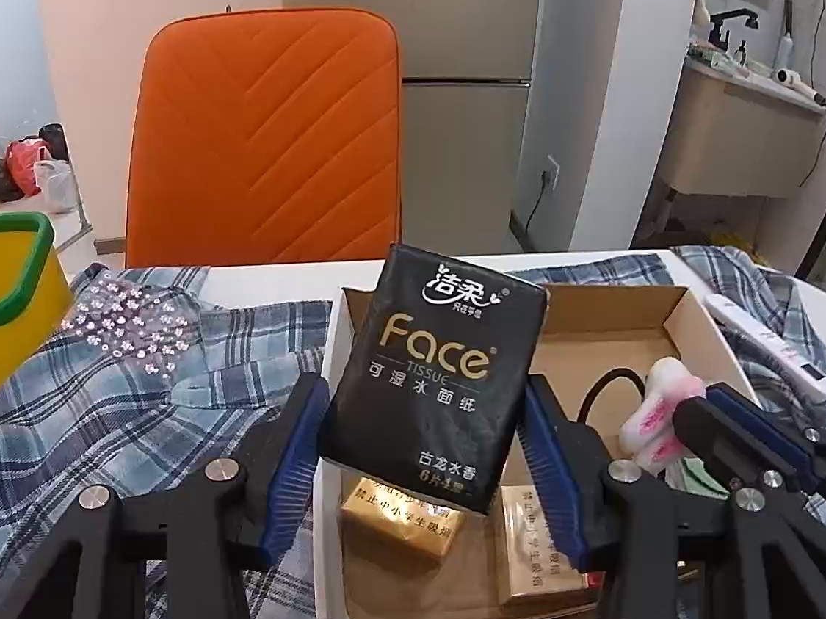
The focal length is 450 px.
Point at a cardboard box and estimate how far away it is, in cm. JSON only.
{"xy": [368, 587], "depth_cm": 16.7}
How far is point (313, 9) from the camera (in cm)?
43.2
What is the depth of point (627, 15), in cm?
90.0
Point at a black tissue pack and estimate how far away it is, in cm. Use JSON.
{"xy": [421, 414], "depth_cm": 10.8}
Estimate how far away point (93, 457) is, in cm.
16.7
